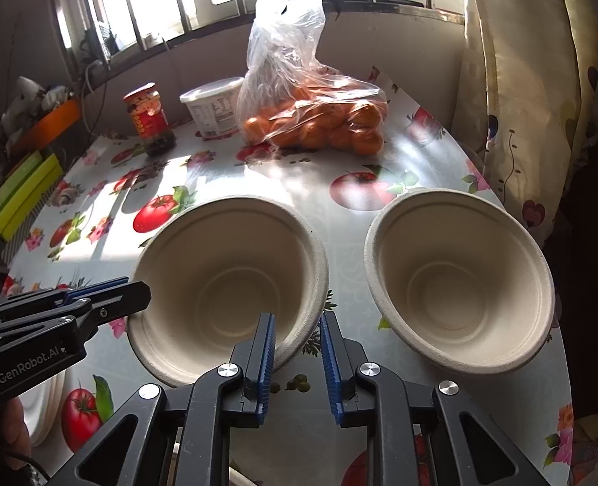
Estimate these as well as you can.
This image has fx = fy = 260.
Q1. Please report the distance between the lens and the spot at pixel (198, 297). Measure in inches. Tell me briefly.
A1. From the lens, the spot at pixel (198, 297) is about 7.3 in away.

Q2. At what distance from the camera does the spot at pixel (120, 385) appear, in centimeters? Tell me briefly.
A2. The spot at pixel (120, 385) appears at a camera distance of 14.6 cm.

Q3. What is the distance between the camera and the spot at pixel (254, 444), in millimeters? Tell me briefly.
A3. The spot at pixel (254, 444) appears at a camera distance of 118 mm.

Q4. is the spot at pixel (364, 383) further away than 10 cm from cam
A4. nope

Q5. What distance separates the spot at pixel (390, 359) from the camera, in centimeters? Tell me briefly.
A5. Looking through the camera, the spot at pixel (390, 359) is about 14.4 cm away.

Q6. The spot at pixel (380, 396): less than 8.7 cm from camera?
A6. yep

